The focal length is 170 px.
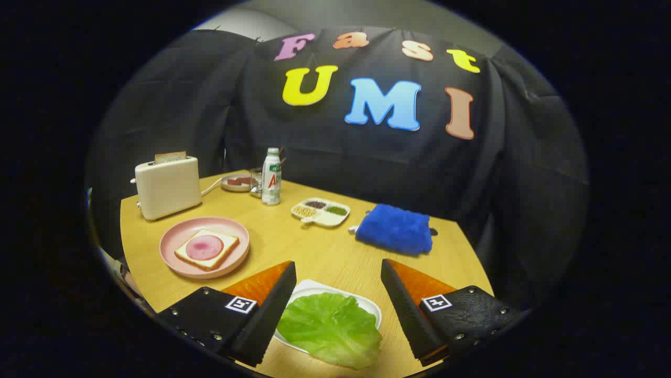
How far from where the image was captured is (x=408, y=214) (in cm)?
41.7

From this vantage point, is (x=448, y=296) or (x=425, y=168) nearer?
(x=448, y=296)

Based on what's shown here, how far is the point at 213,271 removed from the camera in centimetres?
17.5

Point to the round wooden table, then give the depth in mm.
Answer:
(293, 241), 360 mm

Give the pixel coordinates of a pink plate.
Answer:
(173,258)

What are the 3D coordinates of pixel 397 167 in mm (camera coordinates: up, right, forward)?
(117, 245, 695)

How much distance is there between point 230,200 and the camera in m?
0.505

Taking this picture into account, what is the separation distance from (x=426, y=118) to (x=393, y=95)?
18.7 cm

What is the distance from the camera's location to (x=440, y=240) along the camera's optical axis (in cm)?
42.3

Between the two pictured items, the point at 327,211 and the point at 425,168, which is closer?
the point at 327,211

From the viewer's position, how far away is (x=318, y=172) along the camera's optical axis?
80.1 centimetres

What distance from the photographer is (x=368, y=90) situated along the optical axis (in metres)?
0.630

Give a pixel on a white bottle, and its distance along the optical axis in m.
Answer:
[271,177], 0.488 m

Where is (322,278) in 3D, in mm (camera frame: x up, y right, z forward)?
(-179, -32, 261)

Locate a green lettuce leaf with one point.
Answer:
(330, 328)

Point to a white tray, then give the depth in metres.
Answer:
(335, 290), 0.232 metres

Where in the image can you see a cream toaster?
[168,188]

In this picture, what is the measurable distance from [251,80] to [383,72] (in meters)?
0.851

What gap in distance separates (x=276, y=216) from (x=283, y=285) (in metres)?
0.393

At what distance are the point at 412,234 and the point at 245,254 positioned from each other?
1.158 feet

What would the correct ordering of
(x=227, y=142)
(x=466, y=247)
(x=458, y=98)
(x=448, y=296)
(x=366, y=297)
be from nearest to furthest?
1. (x=448, y=296)
2. (x=366, y=297)
3. (x=466, y=247)
4. (x=458, y=98)
5. (x=227, y=142)

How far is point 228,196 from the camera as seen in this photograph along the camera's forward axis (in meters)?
0.530

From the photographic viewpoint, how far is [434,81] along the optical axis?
523 mm
